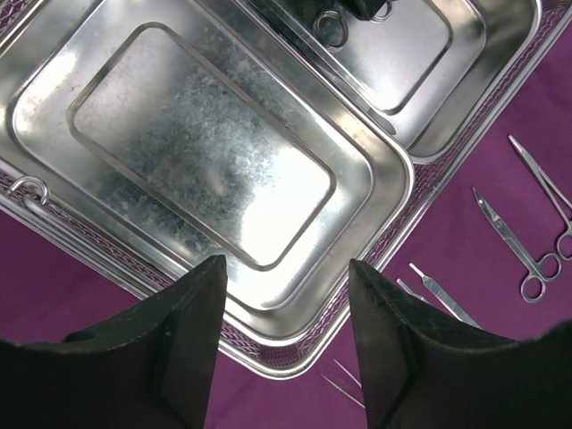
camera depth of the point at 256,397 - 30.2 cm
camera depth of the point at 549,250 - 36.0 cm
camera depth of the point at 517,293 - 35.5 cm
